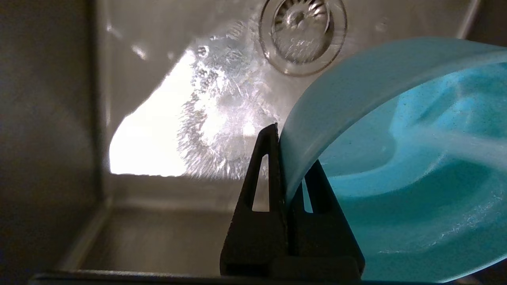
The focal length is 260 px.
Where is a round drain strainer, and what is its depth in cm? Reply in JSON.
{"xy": [303, 24], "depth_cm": 30.9}
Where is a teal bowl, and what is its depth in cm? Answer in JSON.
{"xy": [397, 119], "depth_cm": 14.0}
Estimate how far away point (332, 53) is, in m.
0.34
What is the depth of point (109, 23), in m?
0.27
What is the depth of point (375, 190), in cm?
15.4
